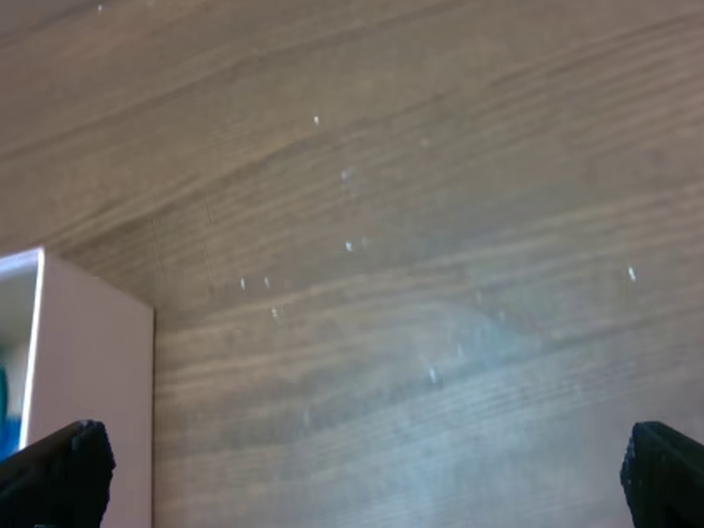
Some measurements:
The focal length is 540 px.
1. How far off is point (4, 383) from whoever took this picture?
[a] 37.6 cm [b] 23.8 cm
a
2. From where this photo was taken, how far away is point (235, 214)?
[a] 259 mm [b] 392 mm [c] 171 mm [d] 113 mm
b
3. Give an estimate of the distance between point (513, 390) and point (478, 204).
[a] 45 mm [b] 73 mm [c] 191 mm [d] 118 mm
d
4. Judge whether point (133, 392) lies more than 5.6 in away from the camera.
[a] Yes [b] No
a
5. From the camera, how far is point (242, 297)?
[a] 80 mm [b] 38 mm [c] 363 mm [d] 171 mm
c
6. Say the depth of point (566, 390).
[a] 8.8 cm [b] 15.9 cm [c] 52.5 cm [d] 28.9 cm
d
